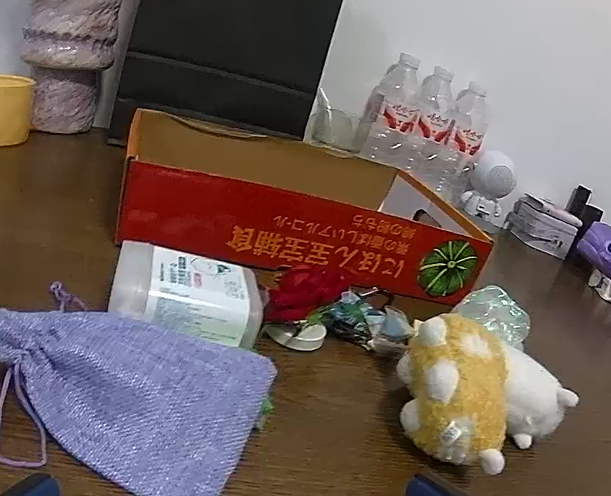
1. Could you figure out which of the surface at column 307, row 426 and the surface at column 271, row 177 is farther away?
the surface at column 271, row 177
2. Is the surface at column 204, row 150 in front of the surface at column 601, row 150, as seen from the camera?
yes
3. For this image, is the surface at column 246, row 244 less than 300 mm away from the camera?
no
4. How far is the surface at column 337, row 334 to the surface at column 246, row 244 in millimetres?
approximately 107 mm
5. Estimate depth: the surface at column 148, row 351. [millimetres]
approximately 245 mm
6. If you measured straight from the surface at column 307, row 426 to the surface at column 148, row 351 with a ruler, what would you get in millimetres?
approximately 96 mm
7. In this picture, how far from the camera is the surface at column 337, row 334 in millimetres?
approximately 381 mm
